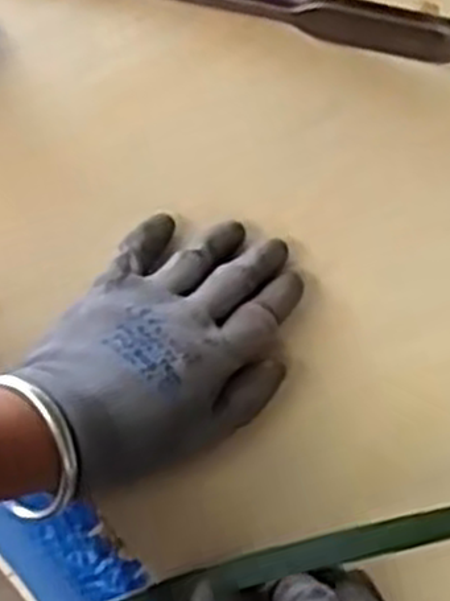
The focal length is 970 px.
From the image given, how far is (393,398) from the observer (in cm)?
52.8

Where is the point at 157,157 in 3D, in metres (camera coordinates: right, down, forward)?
(-0.040, -0.084, 0.570)

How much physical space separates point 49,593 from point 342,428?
0.196 m

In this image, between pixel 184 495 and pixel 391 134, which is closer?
pixel 184 495

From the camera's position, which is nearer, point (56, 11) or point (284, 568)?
point (284, 568)

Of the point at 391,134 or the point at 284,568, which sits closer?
the point at 284,568

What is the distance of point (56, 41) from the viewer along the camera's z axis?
60.5 centimetres

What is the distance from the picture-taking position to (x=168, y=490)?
1.592ft

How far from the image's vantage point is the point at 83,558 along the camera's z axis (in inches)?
21.01

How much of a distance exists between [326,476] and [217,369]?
8.0cm

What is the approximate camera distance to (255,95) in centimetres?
61.4

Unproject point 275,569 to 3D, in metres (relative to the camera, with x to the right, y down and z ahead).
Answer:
(0.022, 0.123, 0.448)

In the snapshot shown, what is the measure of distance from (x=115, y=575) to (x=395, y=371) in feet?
0.617

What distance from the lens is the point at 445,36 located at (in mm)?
621

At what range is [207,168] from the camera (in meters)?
0.574

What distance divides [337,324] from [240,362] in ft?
0.263

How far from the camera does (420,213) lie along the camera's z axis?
59.8 cm

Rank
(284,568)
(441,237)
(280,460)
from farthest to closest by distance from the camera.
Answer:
(441,237), (280,460), (284,568)

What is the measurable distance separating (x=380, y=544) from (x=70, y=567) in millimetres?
179

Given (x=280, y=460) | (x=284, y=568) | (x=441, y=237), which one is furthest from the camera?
(x=441, y=237)

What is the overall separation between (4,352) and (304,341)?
161 millimetres

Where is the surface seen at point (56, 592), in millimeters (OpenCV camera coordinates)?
(-96, 166, 548)

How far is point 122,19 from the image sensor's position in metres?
0.627
